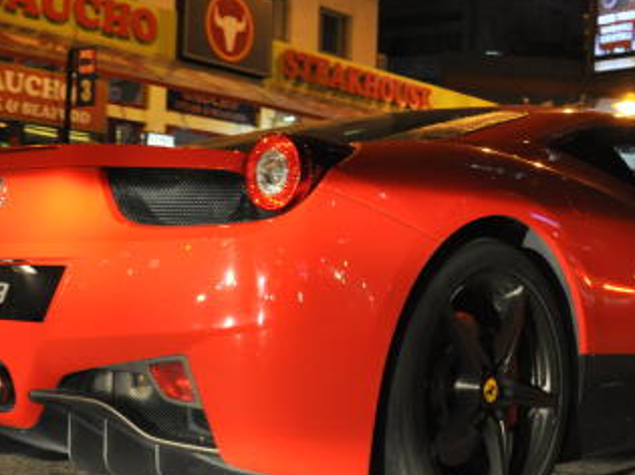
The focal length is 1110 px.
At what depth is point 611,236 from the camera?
3.42 m

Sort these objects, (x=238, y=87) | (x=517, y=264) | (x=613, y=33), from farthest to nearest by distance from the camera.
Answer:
(x=613, y=33) → (x=238, y=87) → (x=517, y=264)

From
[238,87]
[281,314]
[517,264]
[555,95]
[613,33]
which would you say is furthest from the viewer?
[555,95]

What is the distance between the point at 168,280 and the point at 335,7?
20453 millimetres

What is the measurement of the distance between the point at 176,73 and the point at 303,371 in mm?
14896

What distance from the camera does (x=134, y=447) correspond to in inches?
107

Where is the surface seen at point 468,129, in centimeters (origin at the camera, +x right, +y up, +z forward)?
(48, 34, 350)

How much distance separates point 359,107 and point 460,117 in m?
16.9

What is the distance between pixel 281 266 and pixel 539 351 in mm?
1036

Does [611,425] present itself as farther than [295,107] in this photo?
No

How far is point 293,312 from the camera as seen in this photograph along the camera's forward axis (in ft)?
8.53

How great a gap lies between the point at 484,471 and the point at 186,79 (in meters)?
14.5

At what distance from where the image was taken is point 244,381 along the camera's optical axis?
2.59 meters

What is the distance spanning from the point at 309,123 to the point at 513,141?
1.29 meters

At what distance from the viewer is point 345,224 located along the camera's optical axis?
8.80 ft

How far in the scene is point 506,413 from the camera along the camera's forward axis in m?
3.18

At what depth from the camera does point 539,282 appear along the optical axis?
3198mm

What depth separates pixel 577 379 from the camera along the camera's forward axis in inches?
130

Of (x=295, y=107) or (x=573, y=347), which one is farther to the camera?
(x=295, y=107)

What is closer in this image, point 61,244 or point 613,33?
point 61,244

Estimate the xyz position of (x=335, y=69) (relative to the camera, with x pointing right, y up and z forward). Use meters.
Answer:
(0.33, 2.99, 19.90)

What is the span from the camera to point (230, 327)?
102 inches

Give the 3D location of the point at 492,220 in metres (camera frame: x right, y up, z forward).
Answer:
(0.49, 0.05, 3.08)
